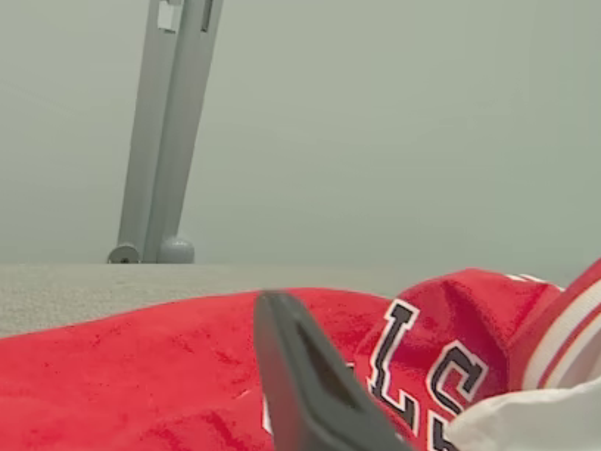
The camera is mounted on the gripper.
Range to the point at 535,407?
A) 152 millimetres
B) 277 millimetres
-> B
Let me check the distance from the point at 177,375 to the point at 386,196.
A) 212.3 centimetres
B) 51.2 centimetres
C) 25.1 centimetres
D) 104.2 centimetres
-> B
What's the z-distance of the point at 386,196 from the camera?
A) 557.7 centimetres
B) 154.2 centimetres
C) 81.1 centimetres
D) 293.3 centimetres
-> C
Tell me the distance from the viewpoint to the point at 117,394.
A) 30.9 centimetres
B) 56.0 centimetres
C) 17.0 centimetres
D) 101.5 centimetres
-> A
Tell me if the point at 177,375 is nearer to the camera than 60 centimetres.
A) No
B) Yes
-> B
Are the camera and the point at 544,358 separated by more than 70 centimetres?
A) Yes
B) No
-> B
